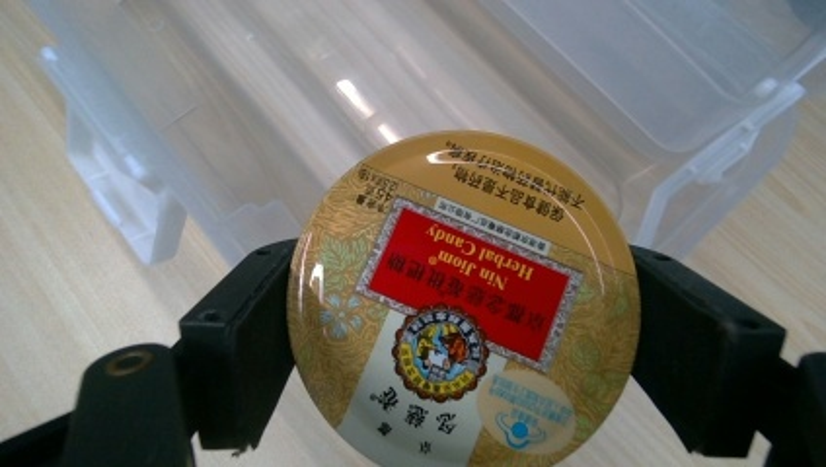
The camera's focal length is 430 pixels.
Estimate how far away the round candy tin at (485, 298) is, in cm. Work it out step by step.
Actual size ≈ 6.5 cm
Edges: (291, 298), (638, 298)
Apparent size = 638 - 291 = 347 px
Depth = focal length * actual size / apparent size = 430 * 6.5 / 347 = 8.1 cm
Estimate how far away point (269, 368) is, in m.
0.076
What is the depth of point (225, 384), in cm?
6.5
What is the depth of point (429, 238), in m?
0.079
